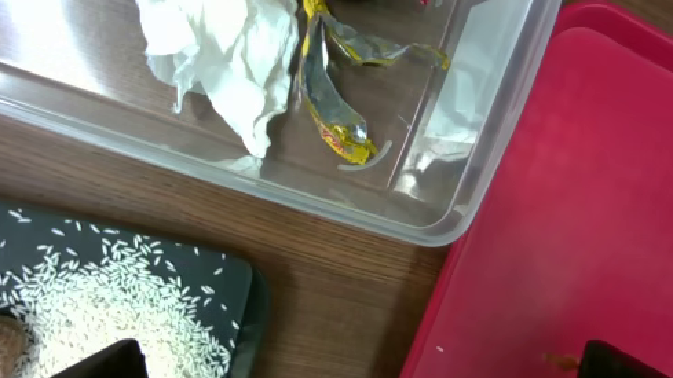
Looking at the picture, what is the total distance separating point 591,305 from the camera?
0.32 meters

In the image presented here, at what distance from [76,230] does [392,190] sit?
18.7cm

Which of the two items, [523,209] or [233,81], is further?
[523,209]

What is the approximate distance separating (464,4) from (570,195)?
15.2 centimetres

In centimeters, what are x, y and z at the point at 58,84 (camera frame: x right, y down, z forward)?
(-15.2, -5.7, 25.6)

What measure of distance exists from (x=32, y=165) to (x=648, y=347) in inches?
17.71

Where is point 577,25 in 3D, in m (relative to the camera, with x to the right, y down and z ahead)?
(0.163, -0.111, 0.295)

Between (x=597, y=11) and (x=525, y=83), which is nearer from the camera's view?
(x=525, y=83)

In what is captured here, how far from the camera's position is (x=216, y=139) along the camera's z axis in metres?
0.27

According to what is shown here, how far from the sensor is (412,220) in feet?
0.67

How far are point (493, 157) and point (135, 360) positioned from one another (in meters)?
0.16

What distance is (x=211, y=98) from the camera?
25.2 cm

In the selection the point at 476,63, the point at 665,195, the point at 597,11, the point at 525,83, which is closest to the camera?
the point at 525,83

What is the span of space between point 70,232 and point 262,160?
113 mm

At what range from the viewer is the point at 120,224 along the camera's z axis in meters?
0.27

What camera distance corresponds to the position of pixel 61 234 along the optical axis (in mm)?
257

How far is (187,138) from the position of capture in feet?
0.88

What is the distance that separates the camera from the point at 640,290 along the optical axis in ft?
1.08

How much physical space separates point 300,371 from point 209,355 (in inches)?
2.44

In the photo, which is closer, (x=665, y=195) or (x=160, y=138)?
(x=160, y=138)

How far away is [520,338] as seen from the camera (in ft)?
1.04

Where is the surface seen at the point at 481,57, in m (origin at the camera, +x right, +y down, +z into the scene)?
(0.077, -0.070, 0.234)

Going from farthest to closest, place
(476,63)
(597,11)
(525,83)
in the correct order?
(597,11)
(476,63)
(525,83)
